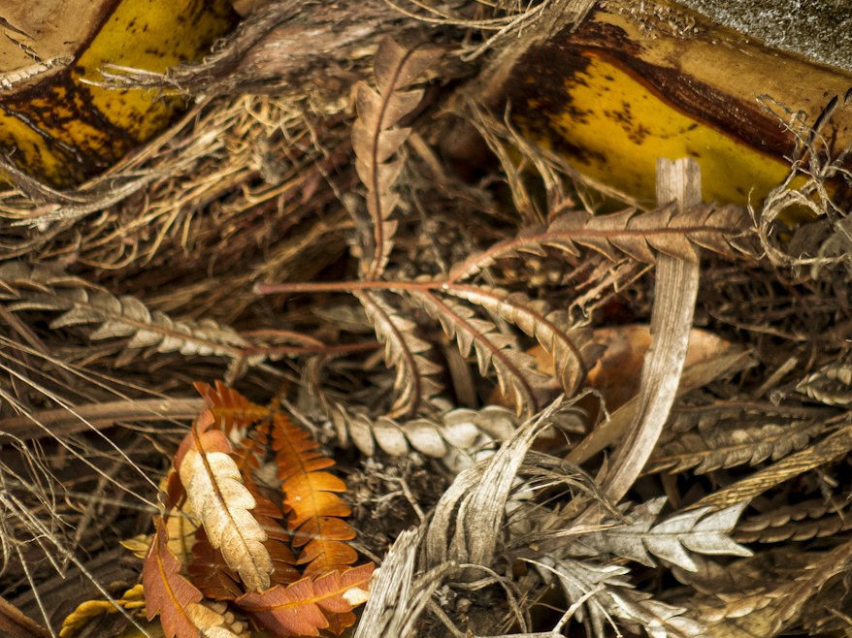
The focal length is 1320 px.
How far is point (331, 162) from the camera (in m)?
0.40
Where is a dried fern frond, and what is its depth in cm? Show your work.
Location: (619, 237)
Endpoints: (451, 271), (747, 222)
Apparent size = √((747 − 451)² + (271 − 222)²) = 300 px
Physical size ≈ 8.1 cm
Distance = focal length × physical size / apparent size = 1320 × 8.1 / 300 = 35.6 cm
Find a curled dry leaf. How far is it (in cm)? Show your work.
Location: (223, 501)
Endpoints: (193, 422), (258, 589)
Apparent size = √((258 − 193)² + (589 − 422)²) = 179 px
Physical size ≈ 4.6 cm
Distance = focal length × physical size / apparent size = 1320 × 4.6 / 179 = 33.9 cm
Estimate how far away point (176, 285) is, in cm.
40.8
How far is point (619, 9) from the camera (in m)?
0.35
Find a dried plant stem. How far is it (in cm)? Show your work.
Location: (664, 338)
Endpoints: (620, 498), (695, 162)
Apparent size = √((695 − 620)² + (498 − 162)²) = 344 px
Physical size ≈ 9.3 cm
Distance = focal length × physical size / apparent size = 1320 × 9.3 / 344 = 35.7 cm
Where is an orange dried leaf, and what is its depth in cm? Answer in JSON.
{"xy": [190, 615], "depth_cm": 32.6}
